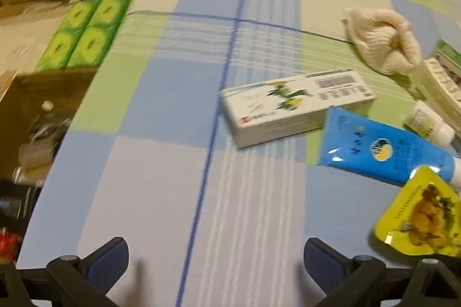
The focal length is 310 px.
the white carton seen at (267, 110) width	4.4 cm
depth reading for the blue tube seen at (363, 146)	21.8 cm
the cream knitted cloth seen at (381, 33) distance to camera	25.1 cm
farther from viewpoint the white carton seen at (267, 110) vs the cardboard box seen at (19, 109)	The cardboard box
